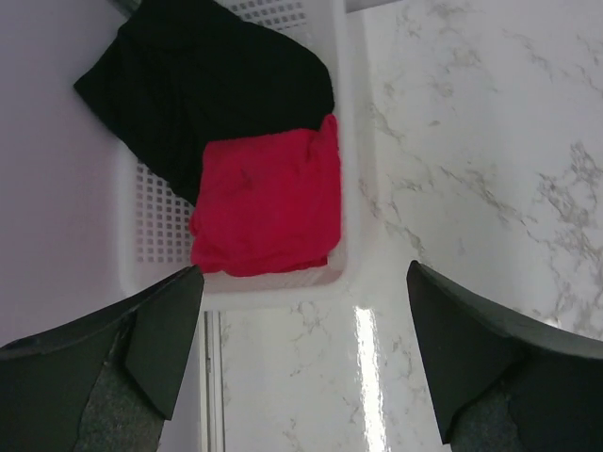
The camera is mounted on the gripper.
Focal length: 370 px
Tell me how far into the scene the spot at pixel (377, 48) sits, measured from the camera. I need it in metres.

About 0.468 m

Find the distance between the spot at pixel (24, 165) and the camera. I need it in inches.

About 12.2 in

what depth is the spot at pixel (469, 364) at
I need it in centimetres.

About 9.4 cm

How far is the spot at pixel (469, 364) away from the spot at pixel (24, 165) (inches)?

About 14.3 in

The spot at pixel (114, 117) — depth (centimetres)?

About 39.3 cm

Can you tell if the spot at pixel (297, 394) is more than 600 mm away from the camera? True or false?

False

